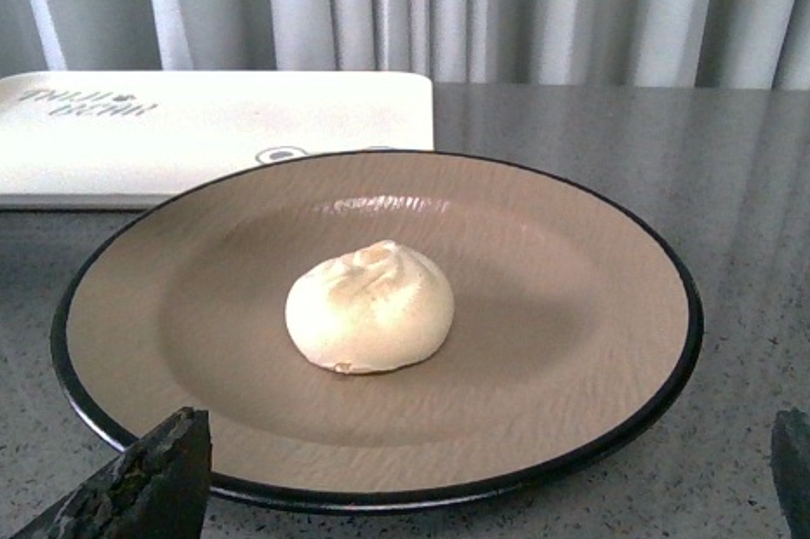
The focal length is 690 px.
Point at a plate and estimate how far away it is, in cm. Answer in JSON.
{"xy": [570, 348], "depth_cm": 24.7}
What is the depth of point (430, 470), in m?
0.174
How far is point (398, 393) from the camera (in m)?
0.245
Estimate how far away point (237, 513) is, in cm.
21.6
